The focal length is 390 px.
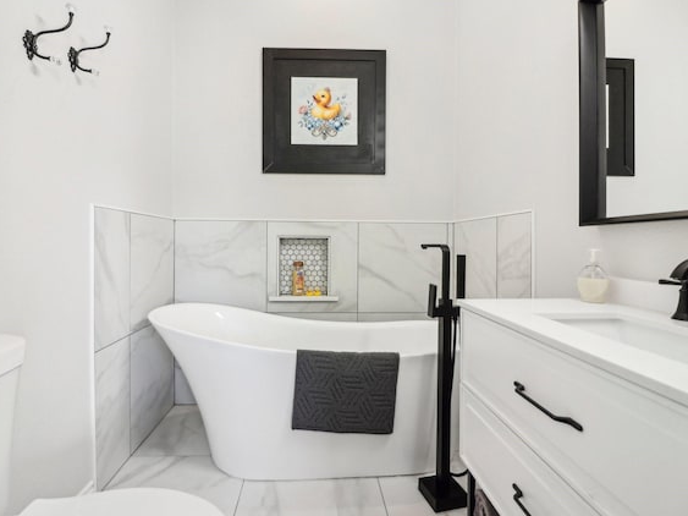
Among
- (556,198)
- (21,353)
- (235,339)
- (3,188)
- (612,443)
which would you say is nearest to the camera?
(612,443)

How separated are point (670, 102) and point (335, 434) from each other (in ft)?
5.18

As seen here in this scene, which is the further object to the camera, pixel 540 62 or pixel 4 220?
pixel 540 62

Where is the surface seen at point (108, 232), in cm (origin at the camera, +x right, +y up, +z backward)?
(-101, 11, -166)

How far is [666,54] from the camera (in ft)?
3.46

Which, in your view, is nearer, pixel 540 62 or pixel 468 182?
pixel 540 62

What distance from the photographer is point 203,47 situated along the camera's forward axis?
2399 millimetres

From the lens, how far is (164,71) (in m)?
2.26

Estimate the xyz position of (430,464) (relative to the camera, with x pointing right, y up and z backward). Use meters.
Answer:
(0.38, -0.90, -1.72)

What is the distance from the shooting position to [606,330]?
1.06 meters

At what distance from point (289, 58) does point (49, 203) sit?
1.64m

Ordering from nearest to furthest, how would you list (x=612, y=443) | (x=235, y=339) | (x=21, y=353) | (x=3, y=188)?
(x=612, y=443) → (x=21, y=353) → (x=3, y=188) → (x=235, y=339)

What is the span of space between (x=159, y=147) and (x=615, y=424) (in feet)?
7.71

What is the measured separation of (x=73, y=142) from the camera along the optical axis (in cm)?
144

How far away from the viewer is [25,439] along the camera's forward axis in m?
1.19

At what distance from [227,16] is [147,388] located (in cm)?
221

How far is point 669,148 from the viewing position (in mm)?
1047

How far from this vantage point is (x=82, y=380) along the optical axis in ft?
4.86

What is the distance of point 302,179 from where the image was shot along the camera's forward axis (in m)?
2.45

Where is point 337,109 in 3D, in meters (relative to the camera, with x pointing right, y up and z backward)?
(-0.04, 0.91, -2.43)

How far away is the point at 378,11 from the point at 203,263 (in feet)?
6.21

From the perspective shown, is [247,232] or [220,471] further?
[247,232]

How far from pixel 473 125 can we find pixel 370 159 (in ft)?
2.03
